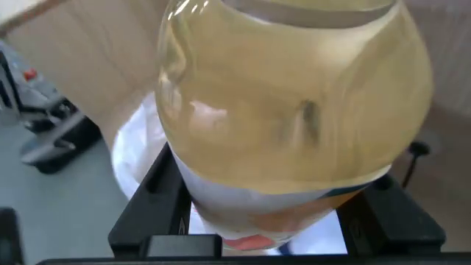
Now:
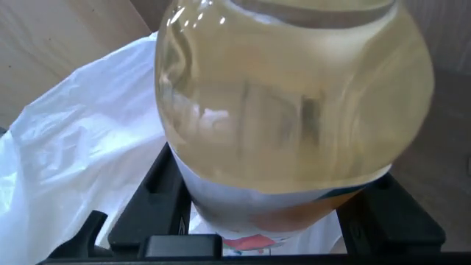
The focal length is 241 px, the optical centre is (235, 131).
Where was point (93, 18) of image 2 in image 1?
[151, 36]
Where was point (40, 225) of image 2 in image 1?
[143, 169]
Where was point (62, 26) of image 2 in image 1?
[129, 41]
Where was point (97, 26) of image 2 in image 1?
[153, 42]
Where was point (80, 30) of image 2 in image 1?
[141, 45]
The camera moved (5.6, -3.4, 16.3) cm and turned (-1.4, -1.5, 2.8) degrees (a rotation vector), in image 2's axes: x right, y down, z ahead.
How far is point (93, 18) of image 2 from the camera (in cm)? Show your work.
In image 1: (151, 36)
Lens distortion: small
With the camera's turn undone = (151, 36) rotated by (1.4, 1.5, -2.8) degrees = (153, 34)
Shift in x = 153 - 93 = 60 px
Pixels from centre = 153 - 235 = -82 px
Depth = (focal length × move right - pixels from centre × move ahead) / shift = (241 × 5.6 - (-82) × 16.3) / 60 = (1349.6 - (-1336.6)) / 60 = 2686.2 / 60 = 44.8 cm
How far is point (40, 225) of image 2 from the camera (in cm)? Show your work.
In image 1: (143, 169)
Lens distortion: small
With the camera's turn undone = (143, 169) rotated by (1.4, 1.5, -2.8) degrees = (152, 167)
Shift in x = 152 - 40 = 112 px
Pixels from centre = 152 - 235 = -83 px
Depth = (focal length × move right - pixels from centre × move ahead) / shift = (241 × 5.6 - (-83) × 16.3) / 112 = (1349.6 - (-1352.9)) / 112 = 2702.5 / 112 = 24.1 cm
